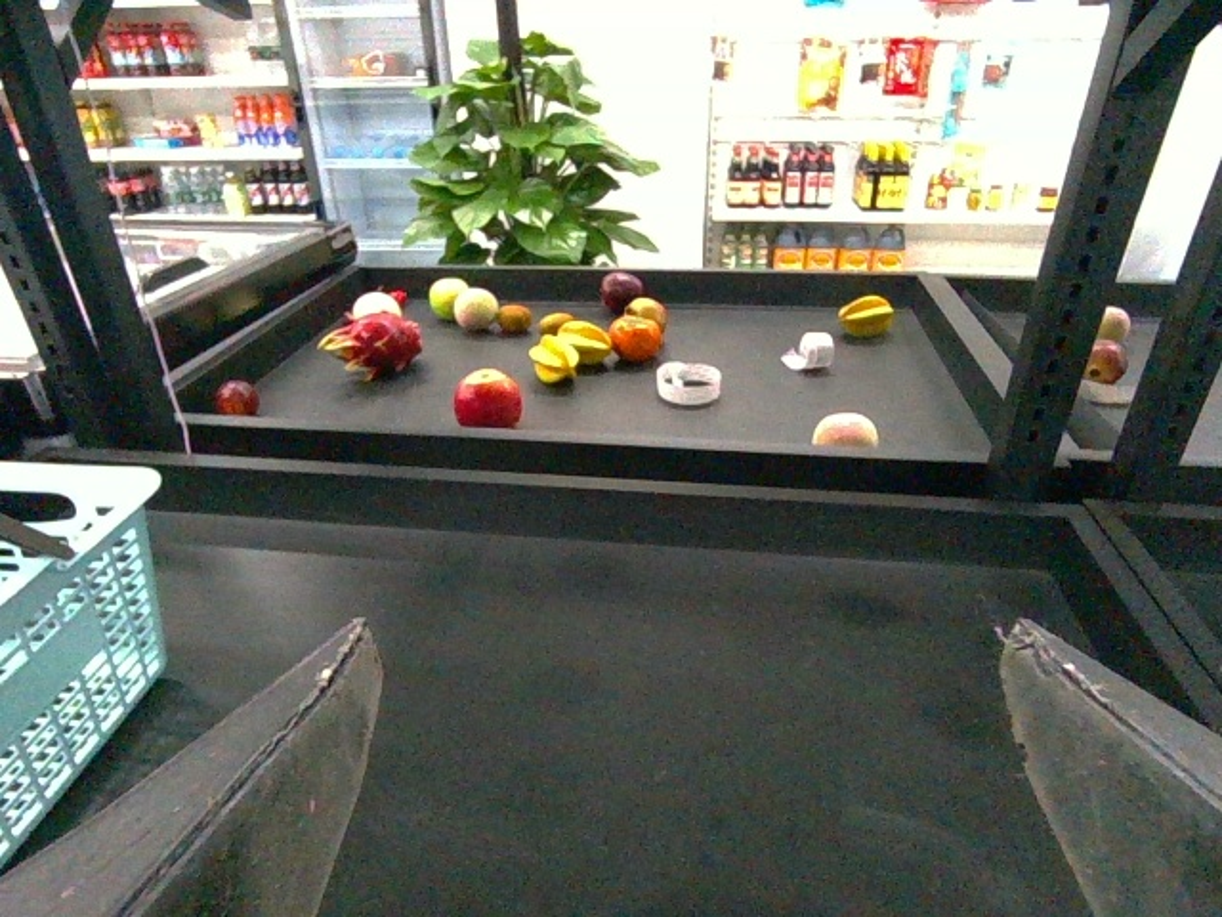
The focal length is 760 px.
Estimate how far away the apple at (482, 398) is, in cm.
104.1
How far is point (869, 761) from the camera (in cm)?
59.7
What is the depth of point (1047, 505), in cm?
78.2
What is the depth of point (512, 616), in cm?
74.5
